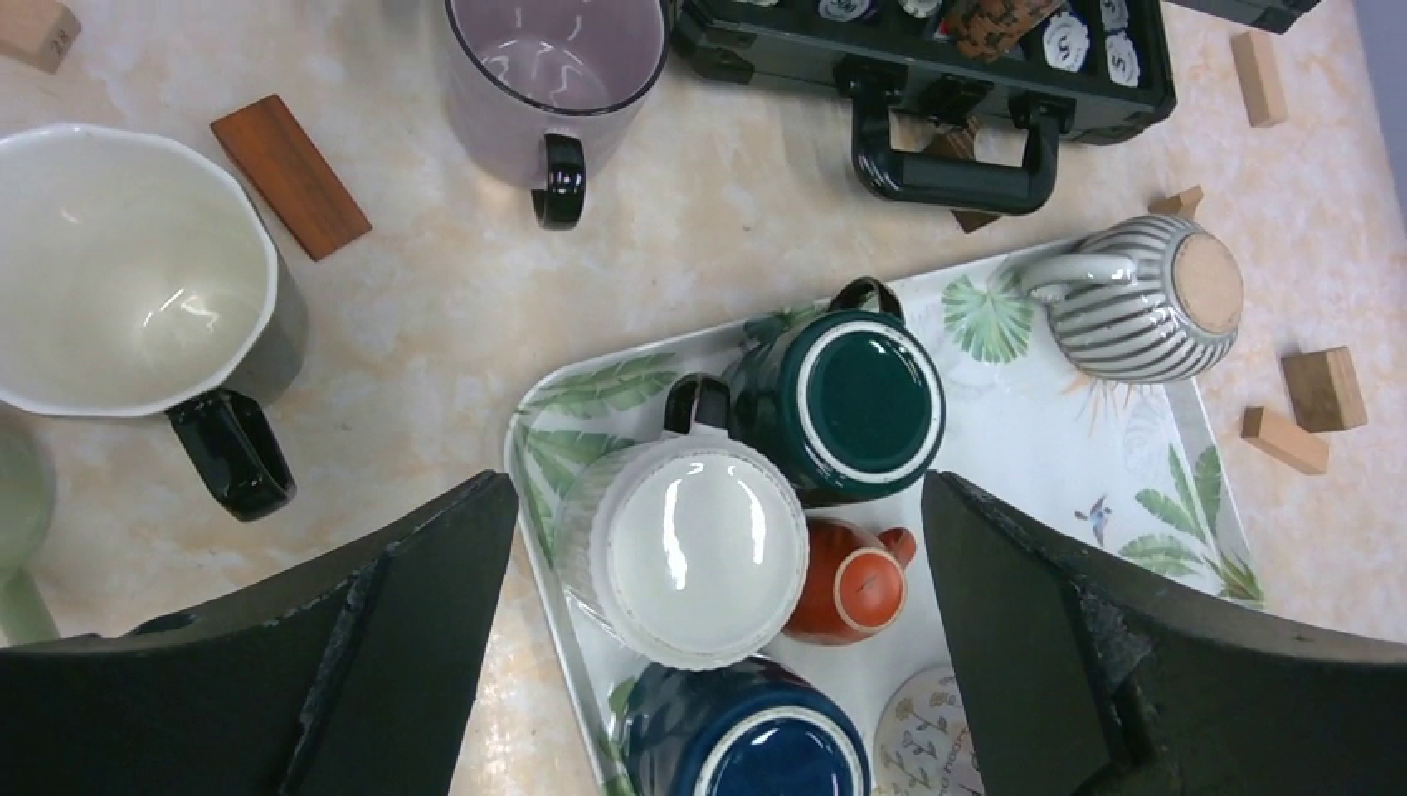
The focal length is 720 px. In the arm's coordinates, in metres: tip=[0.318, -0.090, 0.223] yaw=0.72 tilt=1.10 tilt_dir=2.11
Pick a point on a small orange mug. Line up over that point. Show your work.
Small orange mug: pixel (856, 589)
Spot straight below the gripper: (605, 512)
Offset right in the image ≈ 0.122 m
Offset up in the image ≈ -0.031 m
Image right, in the arm's axes = (cos(yaw), sin(yaw)) = (cos(0.72), sin(0.72)) = (0.752, 0.659)
Image up, in the arm's axes = (-sin(yaw), cos(yaw)) = (-0.659, 0.752)
Move = offset right · image right + offset up · image up = 0.122 · (0.752, 0.659) + (-0.031) · (-0.659, 0.752) = (0.112, 0.057) m
Goal = tip + move = (0.318, -0.090) + (0.112, 0.057) = (0.430, -0.033) m
Length of the move = √(0.112² + 0.057²) = 0.126 m
Lined up before moving (within 0.02 m)? 0.126 ≥ 0.02, so no
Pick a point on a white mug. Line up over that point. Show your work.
White mug: pixel (681, 523)
Spot straight below the gripper: (605, 512)
Offset right in the image ≈ 0.026 m
Offset up in the image ≈ -0.004 m
Image right, in the arm's axes = (cos(yaw), sin(yaw)) = (cos(0.72), sin(0.72)) = (0.752, 0.659)
Image up, in the arm's axes = (-sin(yaw), cos(yaw)) = (-0.659, 0.752)
Move = offset right · image right + offset up · image up = 0.026 · (0.752, 0.659) + (-0.004) · (-0.659, 0.752) = (0.022, 0.014) m
Goal = tip + move = (0.318, -0.090) + (0.022, 0.014) = (0.340, -0.076) m
Length of the move = √(0.022² + 0.014²) = 0.026 m
Lined up before moving (within 0.02 m)? 0.026 ≥ 0.02, so no
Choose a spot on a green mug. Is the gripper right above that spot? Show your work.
Green mug: pixel (837, 388)
Spot straight below the gripper: (605, 512)
Offset right in the image ≈ 0.096 m
Offset up in the image ≈ 0.053 m
Image right, in the arm's axes = (cos(yaw), sin(yaw)) = (cos(0.72), sin(0.72)) = (0.752, 0.659)
Image up, in the arm's axes = (-sin(yaw), cos(yaw)) = (-0.659, 0.752)
Move = offset right · image right + offset up · image up = 0.096 · (0.752, 0.659) + 0.053 · (-0.659, 0.752) = (0.037, 0.103) m
Goal = tip + move = (0.318, -0.090) + (0.037, 0.103) = (0.355, 0.013) m
Length of the move = √(0.037² + 0.103²) = 0.109 m
Lined up (within 0.02 m)? 0.109 ≥ 0.02, so no
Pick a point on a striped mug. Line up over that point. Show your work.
Striped mug: pixel (1140, 294)
Spot straight below the gripper: (605, 512)
Offset right in the image ≈ 0.302 m
Offset up in the image ≈ 0.127 m
Image right, in the arm's axes = (cos(yaw), sin(yaw)) = (cos(0.72), sin(0.72)) = (0.752, 0.659)
Image up, in the arm's axes = (-sin(yaw), cos(yaw)) = (-0.659, 0.752)
Move = offset right · image right + offset up · image up = 0.302 · (0.752, 0.659) + 0.127 · (-0.659, 0.752) = (0.143, 0.295) m
Goal = tip + move = (0.318, -0.090) + (0.143, 0.295) = (0.461, 0.205) m
Length of the move = √(0.143² + 0.295²) = 0.328 m
Lined up before moving (within 0.02 m)? 0.328 ≥ 0.02, so no
